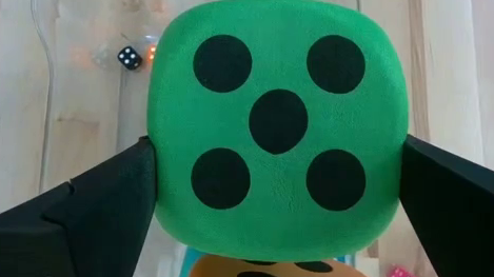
the top green die left/right from fingers = Left 0.1 inches
Wrist image vertical direction from the gripper axis for the top green die = Up
the top green die z distance from camera = 3.9 inches
